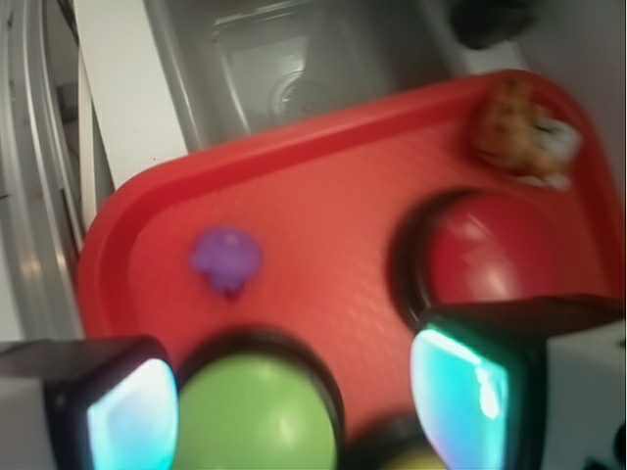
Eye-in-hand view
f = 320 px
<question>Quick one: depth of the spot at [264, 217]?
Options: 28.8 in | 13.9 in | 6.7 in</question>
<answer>6.7 in</answer>
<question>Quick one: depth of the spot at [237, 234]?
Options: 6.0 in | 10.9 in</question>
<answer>6.0 in</answer>
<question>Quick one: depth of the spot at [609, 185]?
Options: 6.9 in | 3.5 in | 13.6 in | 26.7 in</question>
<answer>6.9 in</answer>
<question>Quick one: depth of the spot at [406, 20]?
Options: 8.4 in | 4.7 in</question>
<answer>8.4 in</answer>
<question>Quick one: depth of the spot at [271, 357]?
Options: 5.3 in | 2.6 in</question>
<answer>5.3 in</answer>
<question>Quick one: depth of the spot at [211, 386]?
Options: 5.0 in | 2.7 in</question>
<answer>5.0 in</answer>
